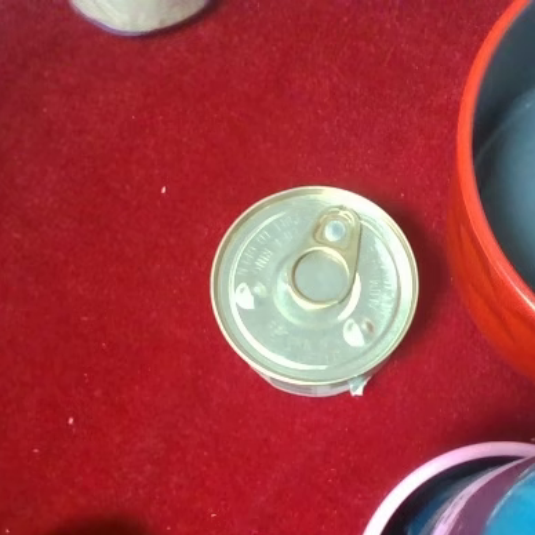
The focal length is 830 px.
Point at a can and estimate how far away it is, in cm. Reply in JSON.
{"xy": [313, 275], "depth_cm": 27.0}
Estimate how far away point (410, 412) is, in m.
0.290
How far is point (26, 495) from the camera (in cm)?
28.3
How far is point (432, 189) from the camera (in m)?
0.313
